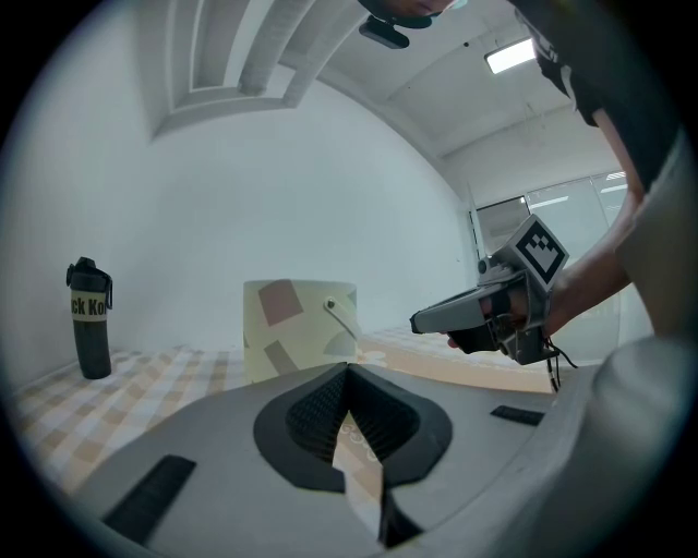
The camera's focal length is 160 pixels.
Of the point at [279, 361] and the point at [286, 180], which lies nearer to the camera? The point at [279, 361].
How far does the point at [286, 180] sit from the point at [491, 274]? 691 mm
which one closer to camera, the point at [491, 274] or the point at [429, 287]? It looks like the point at [491, 274] is nearer.
